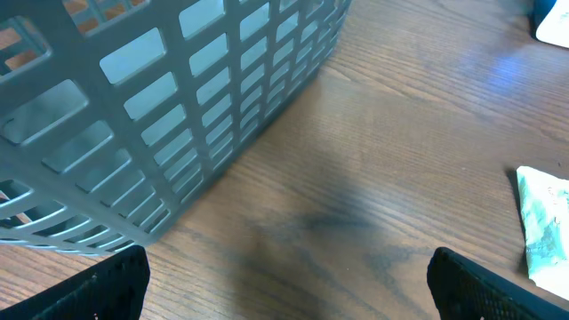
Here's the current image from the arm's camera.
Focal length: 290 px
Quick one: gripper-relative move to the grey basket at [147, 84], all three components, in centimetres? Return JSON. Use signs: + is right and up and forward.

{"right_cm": -6.0, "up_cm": 4.7, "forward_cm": 5.5}

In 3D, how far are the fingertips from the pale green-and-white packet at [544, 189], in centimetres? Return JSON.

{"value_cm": 31.4}

